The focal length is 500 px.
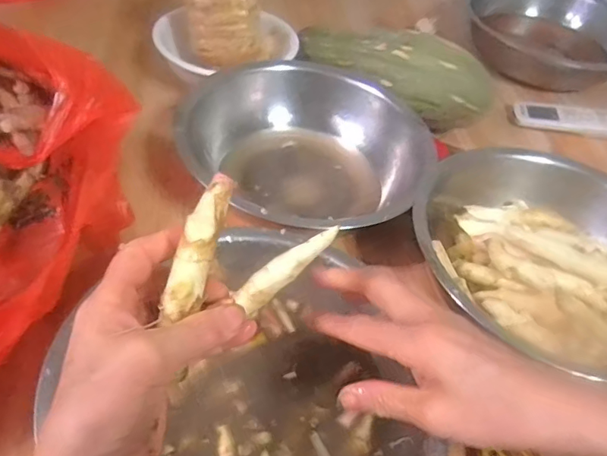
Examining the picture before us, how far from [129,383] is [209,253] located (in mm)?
87

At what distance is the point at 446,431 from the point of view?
0.279 meters

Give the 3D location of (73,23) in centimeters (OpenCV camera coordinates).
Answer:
(-34.9, -30.5, 75.5)

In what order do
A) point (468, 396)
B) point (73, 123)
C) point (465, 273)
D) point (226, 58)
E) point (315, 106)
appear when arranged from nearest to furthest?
point (468, 396) → point (73, 123) → point (465, 273) → point (315, 106) → point (226, 58)

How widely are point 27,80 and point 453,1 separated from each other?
2.606ft

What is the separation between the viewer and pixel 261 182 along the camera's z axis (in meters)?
0.579

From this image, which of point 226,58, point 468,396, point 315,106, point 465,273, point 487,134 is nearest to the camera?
point 468,396

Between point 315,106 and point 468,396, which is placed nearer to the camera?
point 468,396

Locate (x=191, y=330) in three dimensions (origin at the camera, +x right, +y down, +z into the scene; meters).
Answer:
(-0.059, 0.054, 0.255)

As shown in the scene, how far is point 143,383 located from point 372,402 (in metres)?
0.146

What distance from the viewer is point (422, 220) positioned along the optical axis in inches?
19.18

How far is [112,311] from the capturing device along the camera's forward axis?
251mm

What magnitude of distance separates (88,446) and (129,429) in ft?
0.062

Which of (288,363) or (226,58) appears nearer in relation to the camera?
(288,363)

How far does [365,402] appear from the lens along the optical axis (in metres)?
0.309

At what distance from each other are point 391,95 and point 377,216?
0.199 meters

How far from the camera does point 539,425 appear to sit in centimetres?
27.3

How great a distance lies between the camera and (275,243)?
0.436 meters

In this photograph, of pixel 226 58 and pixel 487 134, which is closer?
pixel 226 58

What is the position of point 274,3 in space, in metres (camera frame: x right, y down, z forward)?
(-0.055, -0.390, 0.906)

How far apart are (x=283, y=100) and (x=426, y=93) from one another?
0.601 ft

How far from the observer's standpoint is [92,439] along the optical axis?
0.214 meters

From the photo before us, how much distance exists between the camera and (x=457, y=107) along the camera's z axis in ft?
2.121
